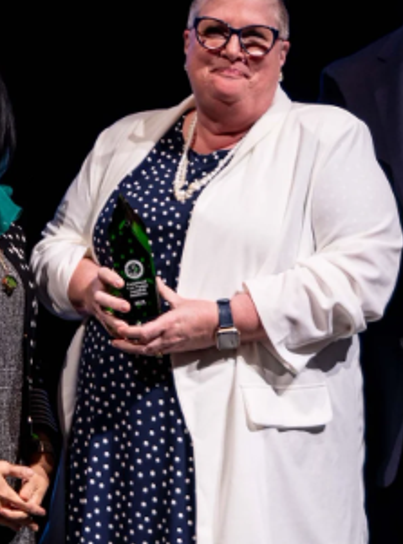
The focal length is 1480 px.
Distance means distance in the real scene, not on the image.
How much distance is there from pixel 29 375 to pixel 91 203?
1.00 ft

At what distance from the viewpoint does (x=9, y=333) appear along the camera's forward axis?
7.83ft

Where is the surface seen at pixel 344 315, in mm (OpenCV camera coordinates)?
(217, 66, 2250)

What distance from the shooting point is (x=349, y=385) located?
7.73ft

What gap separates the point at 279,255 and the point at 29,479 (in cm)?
53

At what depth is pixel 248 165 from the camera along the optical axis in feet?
7.64

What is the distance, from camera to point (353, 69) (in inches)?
103

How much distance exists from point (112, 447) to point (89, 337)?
20 centimetres

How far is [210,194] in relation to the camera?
2301mm

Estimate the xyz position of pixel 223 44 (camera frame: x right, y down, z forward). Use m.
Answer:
(0.03, -0.35, 2.34)

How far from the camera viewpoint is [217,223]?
7.49 feet

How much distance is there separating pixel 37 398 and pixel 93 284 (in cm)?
29

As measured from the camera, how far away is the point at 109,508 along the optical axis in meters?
2.32

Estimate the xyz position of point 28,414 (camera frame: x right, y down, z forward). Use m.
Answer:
(-0.29, 0.24, 2.45)

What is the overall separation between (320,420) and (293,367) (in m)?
0.09

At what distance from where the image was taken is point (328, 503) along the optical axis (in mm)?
2262

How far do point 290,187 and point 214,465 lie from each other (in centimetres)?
45

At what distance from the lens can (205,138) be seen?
7.95 feet
